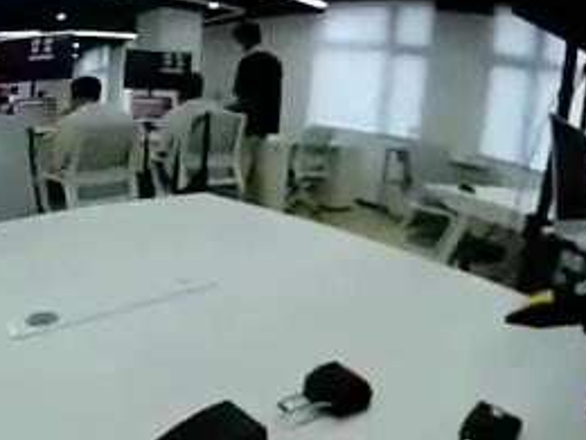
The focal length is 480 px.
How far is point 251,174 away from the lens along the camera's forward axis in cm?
396.7

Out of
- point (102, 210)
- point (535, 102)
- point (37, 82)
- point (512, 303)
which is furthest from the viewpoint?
point (535, 102)

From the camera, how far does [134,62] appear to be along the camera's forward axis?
370.4cm

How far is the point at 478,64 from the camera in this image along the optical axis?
4.38 meters

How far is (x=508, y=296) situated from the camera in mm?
740

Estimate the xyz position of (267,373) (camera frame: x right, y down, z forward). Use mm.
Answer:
(-24, 145, 436)

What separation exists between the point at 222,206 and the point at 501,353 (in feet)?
2.64

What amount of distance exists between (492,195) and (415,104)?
2.74 meters

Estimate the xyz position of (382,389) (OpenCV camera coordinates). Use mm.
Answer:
(87, 158, 426)

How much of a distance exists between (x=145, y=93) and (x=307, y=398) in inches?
148.64

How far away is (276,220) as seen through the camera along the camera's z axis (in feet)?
3.51

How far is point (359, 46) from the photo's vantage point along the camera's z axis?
529.3 centimetres

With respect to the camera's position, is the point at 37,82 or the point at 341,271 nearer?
the point at 341,271

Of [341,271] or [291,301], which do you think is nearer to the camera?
[291,301]

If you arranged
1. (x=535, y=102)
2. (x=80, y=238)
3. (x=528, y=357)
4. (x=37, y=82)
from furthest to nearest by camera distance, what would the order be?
(x=535, y=102) → (x=37, y=82) → (x=80, y=238) → (x=528, y=357)

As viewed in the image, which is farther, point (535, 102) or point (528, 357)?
point (535, 102)

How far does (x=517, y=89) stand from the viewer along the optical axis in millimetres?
4130

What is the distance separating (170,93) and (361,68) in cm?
239.3

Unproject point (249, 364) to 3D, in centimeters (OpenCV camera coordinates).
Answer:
(-4.3, 14.0, 44.7)

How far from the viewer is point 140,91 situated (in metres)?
3.72

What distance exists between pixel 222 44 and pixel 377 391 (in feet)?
21.22

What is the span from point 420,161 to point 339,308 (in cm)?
221.9

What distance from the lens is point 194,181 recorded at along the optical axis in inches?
122.36
